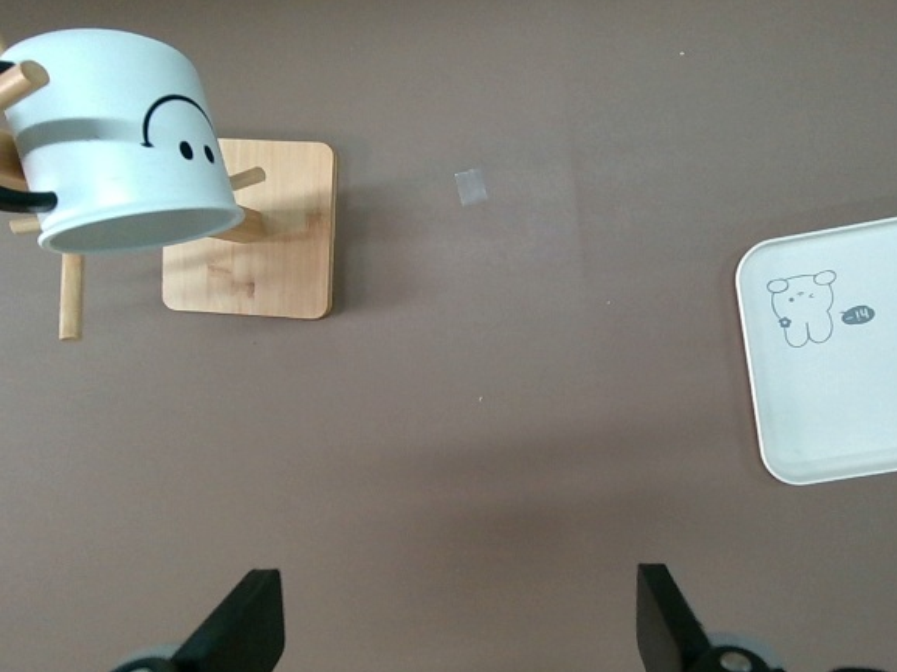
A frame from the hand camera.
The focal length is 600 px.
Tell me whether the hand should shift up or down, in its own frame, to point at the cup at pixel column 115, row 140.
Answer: up
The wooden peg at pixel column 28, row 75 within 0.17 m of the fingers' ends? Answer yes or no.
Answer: no
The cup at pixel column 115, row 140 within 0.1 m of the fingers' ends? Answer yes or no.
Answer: no
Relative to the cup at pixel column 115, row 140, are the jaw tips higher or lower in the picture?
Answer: lower
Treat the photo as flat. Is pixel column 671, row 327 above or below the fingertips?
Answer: above
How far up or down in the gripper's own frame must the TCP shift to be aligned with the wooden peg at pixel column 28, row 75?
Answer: 0.160 m up
